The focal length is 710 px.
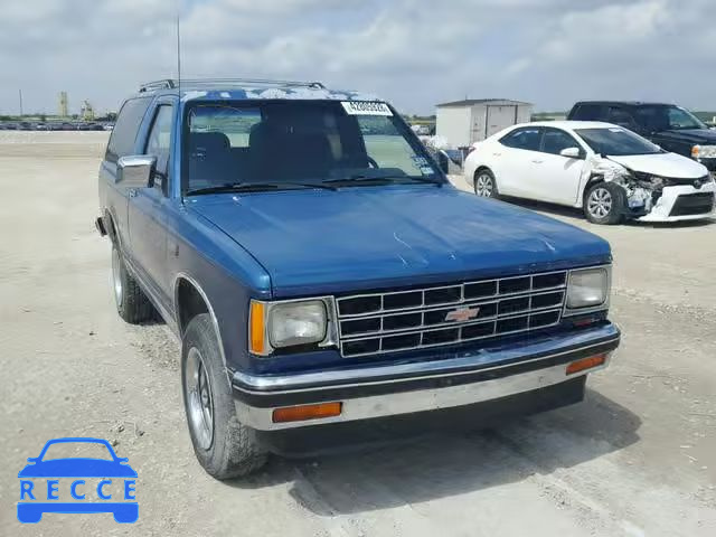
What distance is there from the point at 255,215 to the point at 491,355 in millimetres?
1370

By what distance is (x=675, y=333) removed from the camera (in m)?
5.83

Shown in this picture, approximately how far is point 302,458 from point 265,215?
1.24 metres

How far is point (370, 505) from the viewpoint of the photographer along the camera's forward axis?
332 cm

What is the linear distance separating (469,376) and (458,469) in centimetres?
81

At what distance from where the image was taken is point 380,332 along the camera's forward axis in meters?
2.99

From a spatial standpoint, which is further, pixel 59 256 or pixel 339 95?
pixel 59 256

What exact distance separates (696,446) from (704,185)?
26.8 feet

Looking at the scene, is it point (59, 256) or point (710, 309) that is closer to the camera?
point (710, 309)

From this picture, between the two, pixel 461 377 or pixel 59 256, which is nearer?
pixel 461 377

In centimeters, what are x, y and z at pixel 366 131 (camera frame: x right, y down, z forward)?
(6, -92, 479)

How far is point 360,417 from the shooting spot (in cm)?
297

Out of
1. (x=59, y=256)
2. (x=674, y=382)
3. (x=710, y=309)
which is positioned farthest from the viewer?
(x=59, y=256)

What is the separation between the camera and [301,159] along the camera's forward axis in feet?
14.4

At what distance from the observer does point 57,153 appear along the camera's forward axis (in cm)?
2934

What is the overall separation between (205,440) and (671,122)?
14.0 metres

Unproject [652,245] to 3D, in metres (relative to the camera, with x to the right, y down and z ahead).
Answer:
(3.92, -0.30, 9.45)

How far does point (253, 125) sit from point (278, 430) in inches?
83.7

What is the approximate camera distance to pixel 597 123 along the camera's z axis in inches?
485

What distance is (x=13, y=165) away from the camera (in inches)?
885

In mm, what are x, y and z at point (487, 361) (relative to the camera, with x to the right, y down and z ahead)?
(566, 409, 3111)

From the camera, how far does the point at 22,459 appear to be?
3.77 meters

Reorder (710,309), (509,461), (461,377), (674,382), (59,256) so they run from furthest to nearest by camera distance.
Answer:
(59,256)
(710,309)
(674,382)
(509,461)
(461,377)
